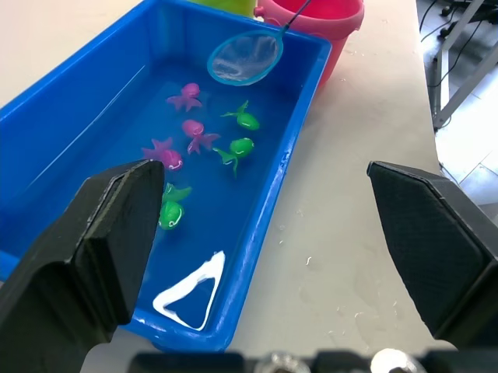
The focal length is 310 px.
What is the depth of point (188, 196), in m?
0.247
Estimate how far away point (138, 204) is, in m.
0.074
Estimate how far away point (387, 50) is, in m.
0.454
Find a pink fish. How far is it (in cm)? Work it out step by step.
Location: (191, 91)
Edges: (172, 103), (199, 93)
Span in the image = sqrt((199 - 172)**2 + (103 - 93)**2) = 29 px
Real span ~ 3.0 cm
Distance from the camera = focal length * real span / span in the image = 310 * 3.0 / 29 = 32.1 cm
